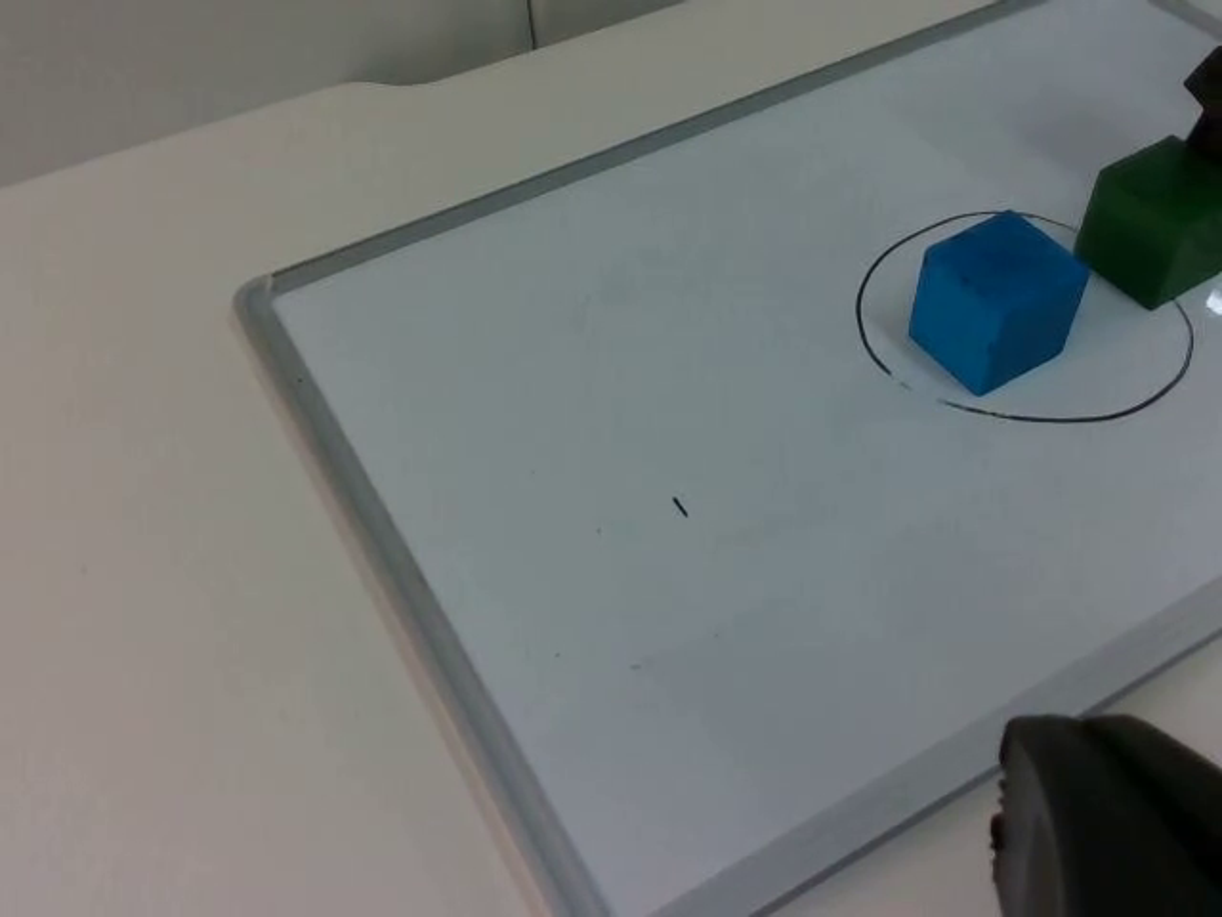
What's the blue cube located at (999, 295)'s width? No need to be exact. 8cm
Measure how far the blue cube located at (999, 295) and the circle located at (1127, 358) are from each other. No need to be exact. 9cm
